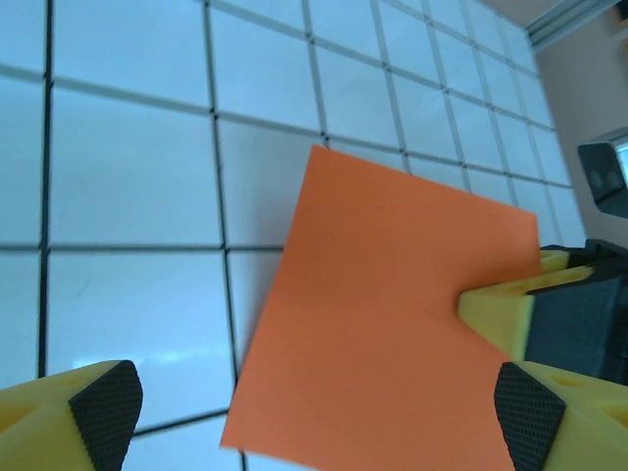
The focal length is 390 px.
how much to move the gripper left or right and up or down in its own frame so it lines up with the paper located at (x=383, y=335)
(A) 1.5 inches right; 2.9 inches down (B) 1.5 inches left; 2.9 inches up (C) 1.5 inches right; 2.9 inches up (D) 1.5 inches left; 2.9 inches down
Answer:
A
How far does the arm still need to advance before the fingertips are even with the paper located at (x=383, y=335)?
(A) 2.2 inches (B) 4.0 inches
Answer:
B
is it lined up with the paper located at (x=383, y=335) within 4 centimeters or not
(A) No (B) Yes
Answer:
A
